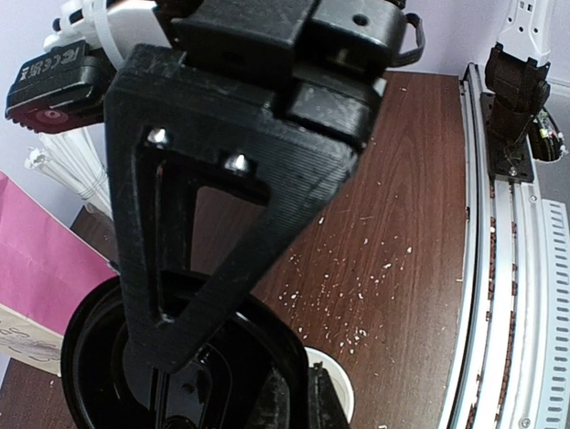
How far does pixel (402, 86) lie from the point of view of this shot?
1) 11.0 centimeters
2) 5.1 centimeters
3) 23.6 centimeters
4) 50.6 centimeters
4) 50.6 centimeters

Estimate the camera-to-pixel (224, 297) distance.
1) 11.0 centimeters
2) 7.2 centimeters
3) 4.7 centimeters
2) 7.2 centimeters

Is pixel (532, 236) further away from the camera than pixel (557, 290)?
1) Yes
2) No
1) Yes

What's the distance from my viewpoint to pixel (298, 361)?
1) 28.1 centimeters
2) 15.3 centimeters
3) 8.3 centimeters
3) 8.3 centimeters

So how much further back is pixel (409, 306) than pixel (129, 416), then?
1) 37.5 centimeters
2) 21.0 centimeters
2) 21.0 centimeters

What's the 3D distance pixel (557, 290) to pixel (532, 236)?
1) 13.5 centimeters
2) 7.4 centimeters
2) 7.4 centimeters

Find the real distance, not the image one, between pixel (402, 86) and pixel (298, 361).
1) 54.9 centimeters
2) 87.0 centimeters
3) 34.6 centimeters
1) 54.9 centimeters

